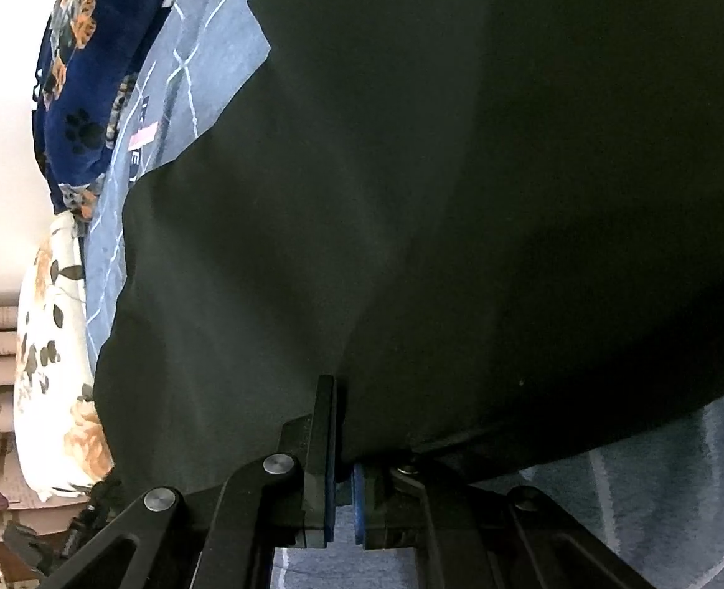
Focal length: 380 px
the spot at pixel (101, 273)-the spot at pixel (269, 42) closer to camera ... the spot at pixel (269, 42)
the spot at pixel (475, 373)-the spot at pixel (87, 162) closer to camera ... the spot at pixel (475, 373)
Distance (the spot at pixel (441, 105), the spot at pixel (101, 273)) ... 577 mm
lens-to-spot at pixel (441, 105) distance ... 97 mm
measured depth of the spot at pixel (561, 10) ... 69 mm
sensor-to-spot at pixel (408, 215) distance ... 106 mm
